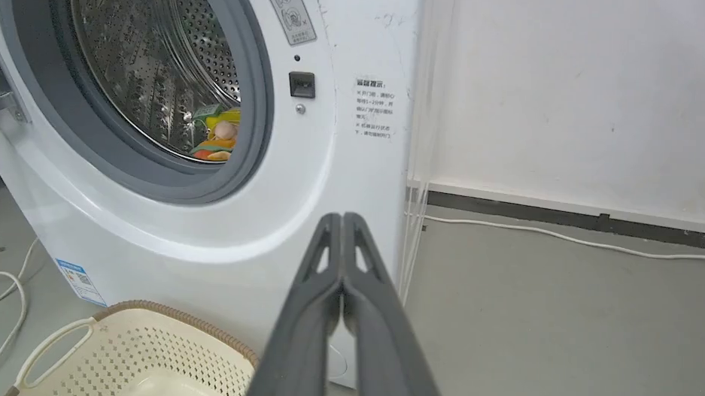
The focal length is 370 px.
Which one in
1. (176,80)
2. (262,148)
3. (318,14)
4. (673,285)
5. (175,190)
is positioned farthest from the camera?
(673,285)

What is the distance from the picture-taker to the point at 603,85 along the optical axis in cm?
71.0

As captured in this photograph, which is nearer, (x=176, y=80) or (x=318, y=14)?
(x=318, y=14)

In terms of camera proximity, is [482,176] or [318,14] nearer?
[318,14]

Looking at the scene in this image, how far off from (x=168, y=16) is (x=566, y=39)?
2.271ft

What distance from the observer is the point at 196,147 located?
0.57 metres

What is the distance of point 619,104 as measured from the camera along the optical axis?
2.359ft

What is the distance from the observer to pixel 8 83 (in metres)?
0.43

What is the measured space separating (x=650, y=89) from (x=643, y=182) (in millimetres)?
201

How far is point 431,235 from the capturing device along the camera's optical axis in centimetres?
88.4

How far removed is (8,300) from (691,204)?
1460 mm

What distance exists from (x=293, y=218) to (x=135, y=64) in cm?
37.7

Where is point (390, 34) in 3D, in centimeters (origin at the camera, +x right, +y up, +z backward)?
(2.6, 11.3, -25.8)

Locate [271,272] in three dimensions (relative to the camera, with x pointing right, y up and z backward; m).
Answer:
(-0.100, -0.091, -0.443)

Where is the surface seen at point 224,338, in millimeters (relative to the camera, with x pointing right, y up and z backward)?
(-169, -186, -474)

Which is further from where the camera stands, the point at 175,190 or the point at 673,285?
the point at 673,285

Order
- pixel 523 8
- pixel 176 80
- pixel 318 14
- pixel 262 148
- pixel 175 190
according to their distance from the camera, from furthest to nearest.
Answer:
pixel 523 8
pixel 176 80
pixel 175 190
pixel 262 148
pixel 318 14

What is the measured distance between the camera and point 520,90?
756mm

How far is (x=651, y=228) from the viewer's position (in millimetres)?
820

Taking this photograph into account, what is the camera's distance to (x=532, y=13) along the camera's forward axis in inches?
26.70

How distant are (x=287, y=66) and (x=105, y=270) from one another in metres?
0.50

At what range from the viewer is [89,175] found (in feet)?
1.59

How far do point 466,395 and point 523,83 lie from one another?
1.924 feet
